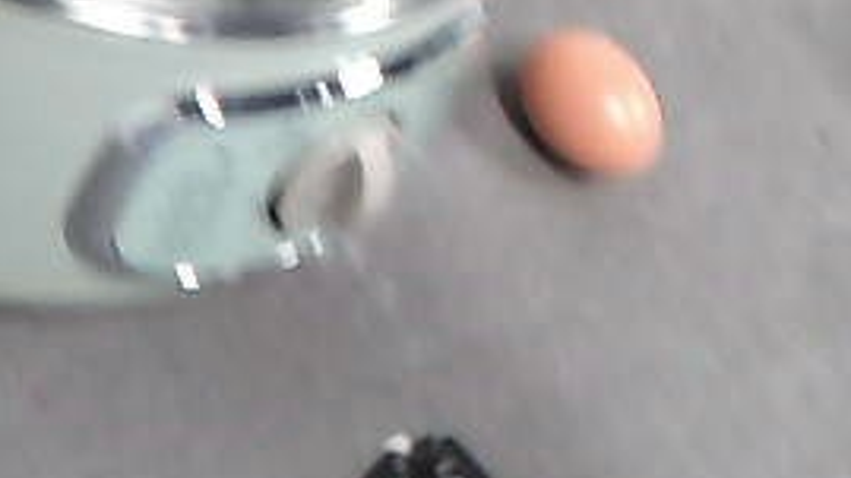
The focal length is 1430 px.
[request] Is the egg skinnier than 2.5 centimeters?
[reply] no
[request] Camera stays still; the egg moves. Right or left to be horizontally centred?
[reply] left
